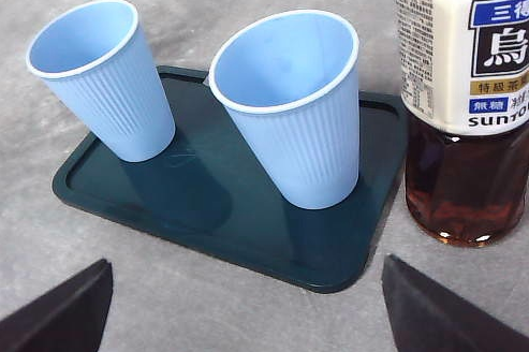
Q: Is the dark tea bottle at (480, 62) lost if only the right half of the frame is kept?
A) no B) yes
A: A)
Q: Which of the gripper's sides, left or right, faces the dark tea bottle at (480, 62) from the wrist camera's view?
A) right B) left
A: A)
